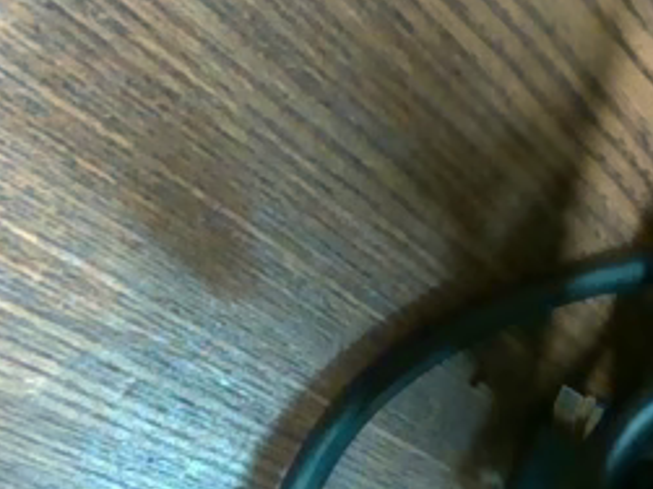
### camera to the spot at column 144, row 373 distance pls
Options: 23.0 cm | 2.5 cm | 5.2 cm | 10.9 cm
10.9 cm

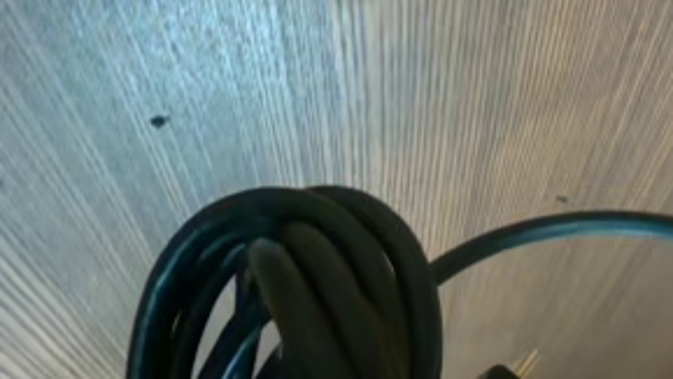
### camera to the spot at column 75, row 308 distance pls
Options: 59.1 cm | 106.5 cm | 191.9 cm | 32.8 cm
32.8 cm

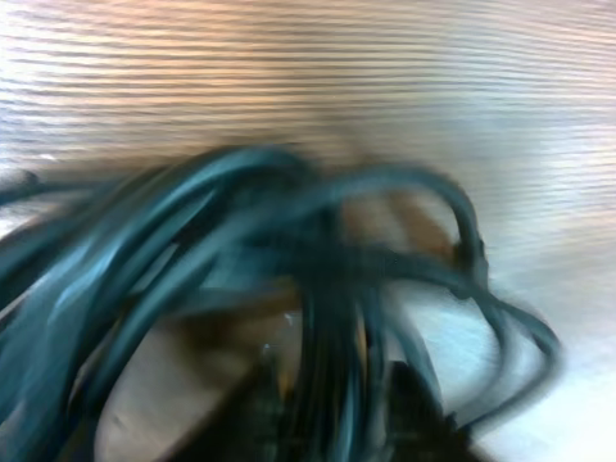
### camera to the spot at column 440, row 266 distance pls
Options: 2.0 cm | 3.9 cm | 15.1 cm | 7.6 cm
15.1 cm

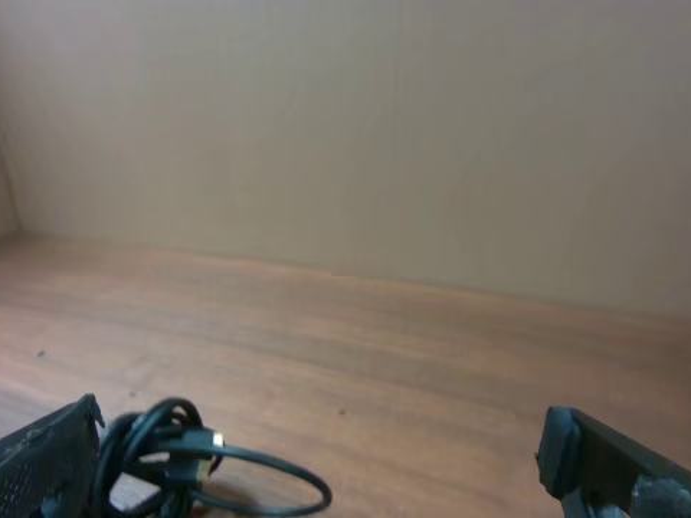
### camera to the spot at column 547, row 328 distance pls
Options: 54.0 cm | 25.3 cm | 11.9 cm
54.0 cm

